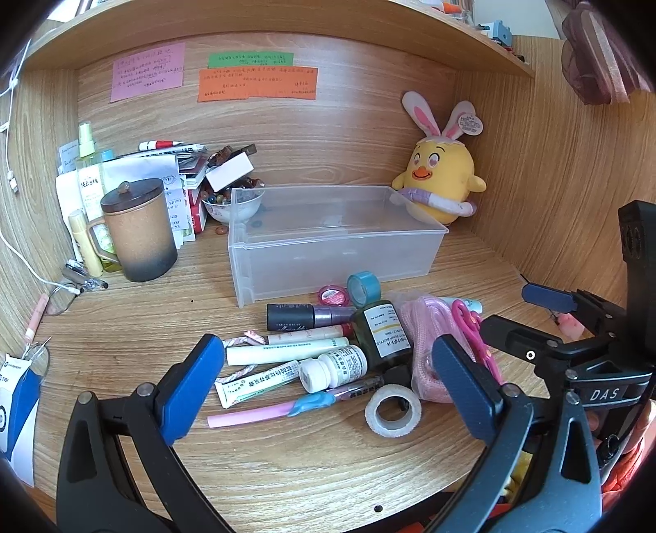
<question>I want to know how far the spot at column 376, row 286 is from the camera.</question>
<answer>0.259m</answer>
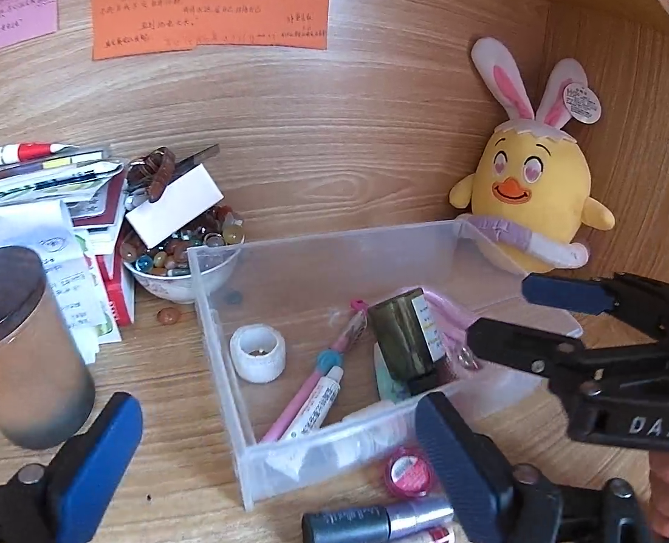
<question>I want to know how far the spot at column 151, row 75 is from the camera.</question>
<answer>0.260m</answer>
